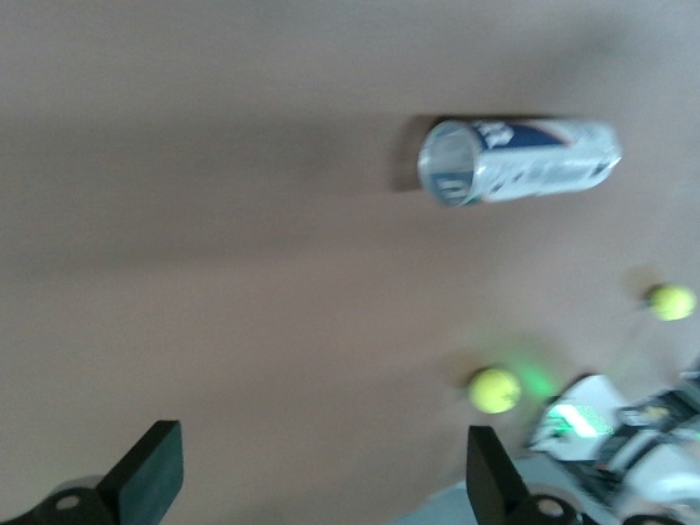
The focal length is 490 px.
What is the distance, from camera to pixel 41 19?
27.3 centimetres

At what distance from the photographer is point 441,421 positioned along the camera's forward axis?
0.78 m

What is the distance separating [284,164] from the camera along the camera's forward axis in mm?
396

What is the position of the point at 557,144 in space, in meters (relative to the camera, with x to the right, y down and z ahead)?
(0.199, -0.113, 0.461)

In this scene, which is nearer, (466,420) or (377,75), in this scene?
(377,75)

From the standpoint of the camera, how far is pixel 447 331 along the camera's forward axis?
646 mm

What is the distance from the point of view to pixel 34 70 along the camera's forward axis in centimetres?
28.3

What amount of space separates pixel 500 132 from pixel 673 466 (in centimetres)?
78.3

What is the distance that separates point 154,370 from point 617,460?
0.86m

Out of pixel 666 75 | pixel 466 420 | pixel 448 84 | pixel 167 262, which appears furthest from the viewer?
pixel 466 420

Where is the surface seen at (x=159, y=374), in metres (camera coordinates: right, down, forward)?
(-0.175, 0.102, 0.445)

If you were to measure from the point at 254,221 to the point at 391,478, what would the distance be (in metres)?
0.57

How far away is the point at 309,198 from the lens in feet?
1.40

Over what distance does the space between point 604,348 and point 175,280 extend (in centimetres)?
87.7

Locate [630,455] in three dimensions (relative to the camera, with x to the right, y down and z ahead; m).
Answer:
(0.520, 0.358, 0.882)

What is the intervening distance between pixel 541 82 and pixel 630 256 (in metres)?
0.45

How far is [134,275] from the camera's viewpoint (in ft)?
1.25

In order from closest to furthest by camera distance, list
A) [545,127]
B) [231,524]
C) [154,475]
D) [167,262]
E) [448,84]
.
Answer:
[154,475] → [167,262] → [448,84] → [545,127] → [231,524]

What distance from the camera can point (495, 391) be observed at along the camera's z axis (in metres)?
0.72

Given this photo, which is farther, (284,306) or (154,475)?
(284,306)

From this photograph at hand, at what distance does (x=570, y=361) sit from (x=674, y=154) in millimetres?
412

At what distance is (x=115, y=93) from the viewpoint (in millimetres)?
309
